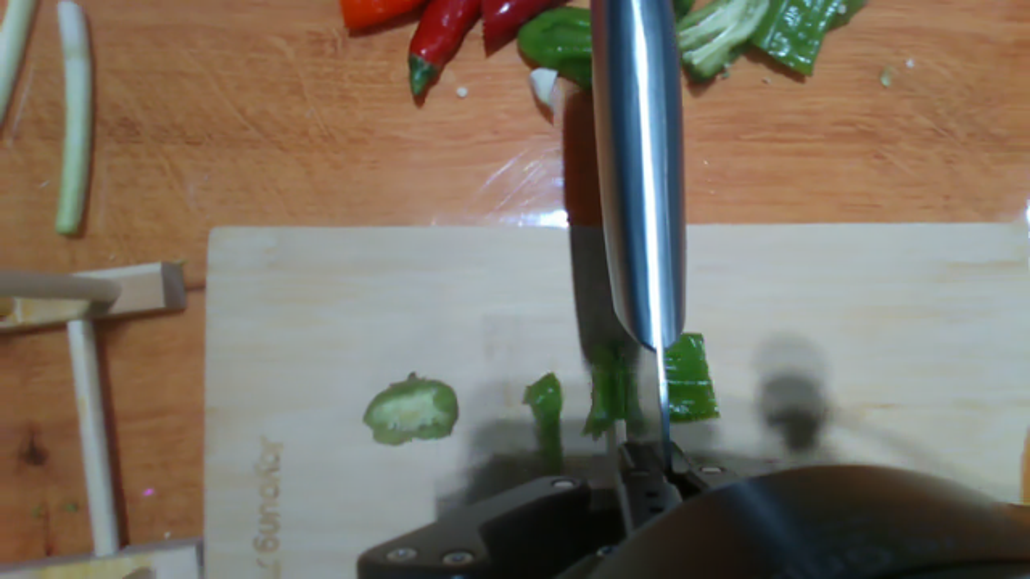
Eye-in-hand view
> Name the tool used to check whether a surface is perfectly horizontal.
A spirit level
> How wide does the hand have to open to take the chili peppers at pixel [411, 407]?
I'd put it at 24 millimeters.
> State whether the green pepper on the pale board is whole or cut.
The green pepper on the board is cut into pieces.
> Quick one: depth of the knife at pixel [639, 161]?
It's about 185 millimeters away.
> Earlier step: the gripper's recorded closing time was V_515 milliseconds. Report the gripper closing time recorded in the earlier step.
V_515 milliseconds
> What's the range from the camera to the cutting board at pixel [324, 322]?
It's roughly 294 millimeters from the lens.
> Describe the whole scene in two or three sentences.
A dark gripper at the bottom of the view is near a metal-handled knife held over green pepper pieces on a pale wooden board. More red and green peppers lie on the brown wooden table behind the board. Pale green stalks and a light wooden frame-like object are on the left.
